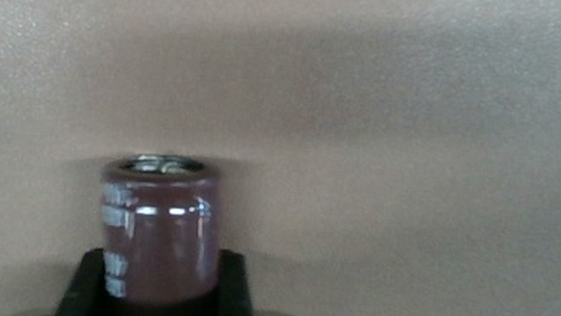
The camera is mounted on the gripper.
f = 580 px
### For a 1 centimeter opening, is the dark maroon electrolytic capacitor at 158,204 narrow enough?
No

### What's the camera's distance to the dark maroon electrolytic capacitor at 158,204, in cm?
Depth: 13.0 centimeters.

